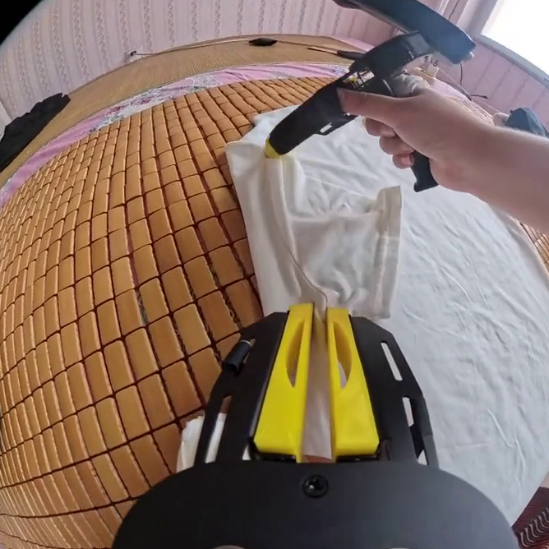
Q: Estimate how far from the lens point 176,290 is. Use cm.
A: Roughly 20.5 cm.
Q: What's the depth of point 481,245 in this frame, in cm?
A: I'd say 22.3 cm.
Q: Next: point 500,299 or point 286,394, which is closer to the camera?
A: Point 286,394 is closer to the camera.
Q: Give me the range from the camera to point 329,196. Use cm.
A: Approximately 25.6 cm.
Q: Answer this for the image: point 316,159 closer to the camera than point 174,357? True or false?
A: False.
